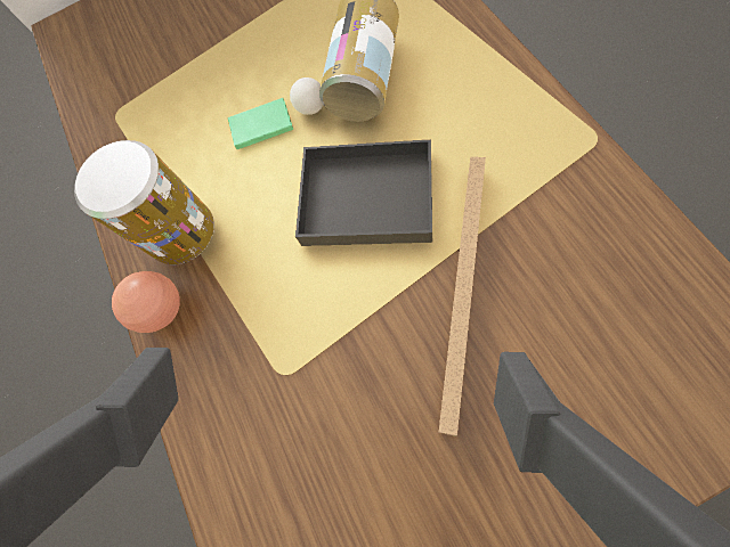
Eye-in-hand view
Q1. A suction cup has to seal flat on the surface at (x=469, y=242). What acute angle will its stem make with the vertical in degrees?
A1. 0 degrees

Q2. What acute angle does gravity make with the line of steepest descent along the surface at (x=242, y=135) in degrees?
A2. 89 degrees

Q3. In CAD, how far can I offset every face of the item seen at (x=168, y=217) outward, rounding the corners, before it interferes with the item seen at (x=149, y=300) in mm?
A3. 17 mm

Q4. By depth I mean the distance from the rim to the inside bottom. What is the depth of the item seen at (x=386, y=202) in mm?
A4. 19 mm

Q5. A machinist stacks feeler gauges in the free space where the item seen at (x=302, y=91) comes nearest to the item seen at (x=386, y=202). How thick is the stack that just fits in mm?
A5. 48 mm

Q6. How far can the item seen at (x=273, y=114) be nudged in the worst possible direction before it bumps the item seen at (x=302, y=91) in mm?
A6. 10 mm

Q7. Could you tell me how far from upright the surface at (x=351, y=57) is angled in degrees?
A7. 86 degrees

